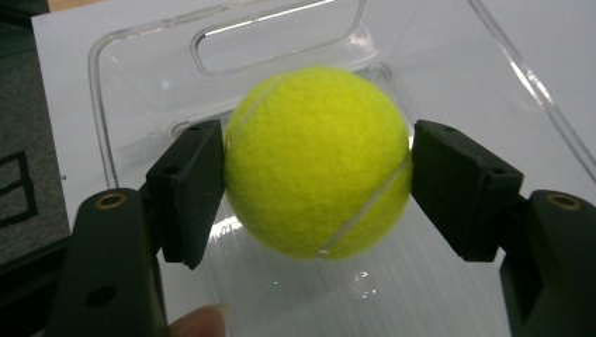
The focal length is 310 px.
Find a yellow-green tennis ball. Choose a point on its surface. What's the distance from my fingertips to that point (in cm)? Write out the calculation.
Where the fingertips would meet: pixel (311, 155), depth ≈ 10.8 cm
Yellow-green tennis ball: pixel (319, 163), depth ≈ 8.5 cm
Forward = object depth − fingertip depth = 8.5 − 10.8 = -2.3 cm
Right of the fingertips ≈ 0.1 cm
Down from the fingertips ≈ 0.3 cm
Straight-line distance = √(forward² + right² + down²) = √((-2.3)² + 0.1² + 0.3²) = 2.3 cm
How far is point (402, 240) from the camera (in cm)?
16.8
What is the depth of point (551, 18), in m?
0.228
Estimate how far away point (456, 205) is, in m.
0.082
